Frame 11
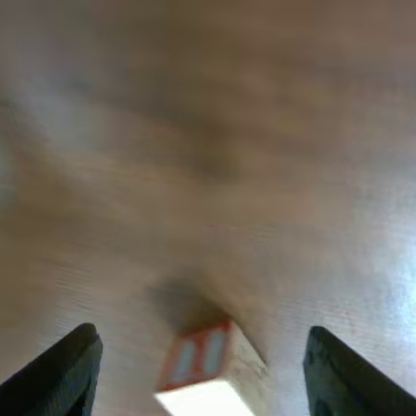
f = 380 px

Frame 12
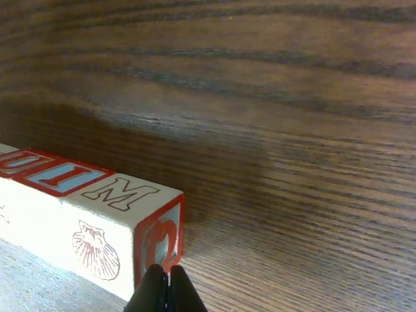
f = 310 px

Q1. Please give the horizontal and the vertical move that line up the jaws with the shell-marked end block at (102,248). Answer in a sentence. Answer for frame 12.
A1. Move 1.9 centimeters left and 0.9 centimeters up.

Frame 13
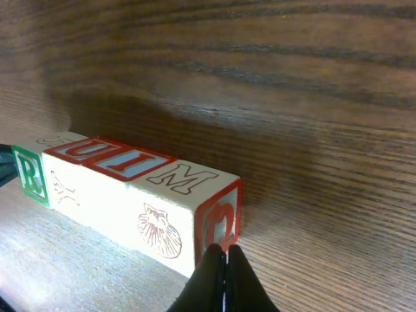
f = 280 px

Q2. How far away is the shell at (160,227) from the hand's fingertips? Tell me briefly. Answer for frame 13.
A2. roughly 2.3 centimeters

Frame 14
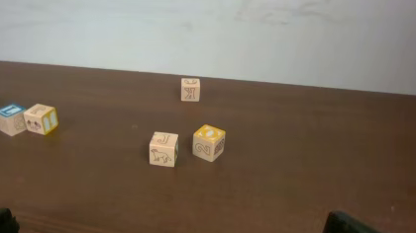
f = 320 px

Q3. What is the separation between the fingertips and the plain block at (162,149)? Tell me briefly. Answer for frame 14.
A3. roughly 28.4 centimeters

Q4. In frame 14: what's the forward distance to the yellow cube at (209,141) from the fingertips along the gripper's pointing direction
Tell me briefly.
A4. Around 26.6 centimeters forward.

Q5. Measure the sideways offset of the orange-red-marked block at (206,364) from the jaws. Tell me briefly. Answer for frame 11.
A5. 0.2 centimeters right or so.

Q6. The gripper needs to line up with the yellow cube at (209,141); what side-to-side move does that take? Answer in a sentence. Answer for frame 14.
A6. That's 4.9 centimeters right.

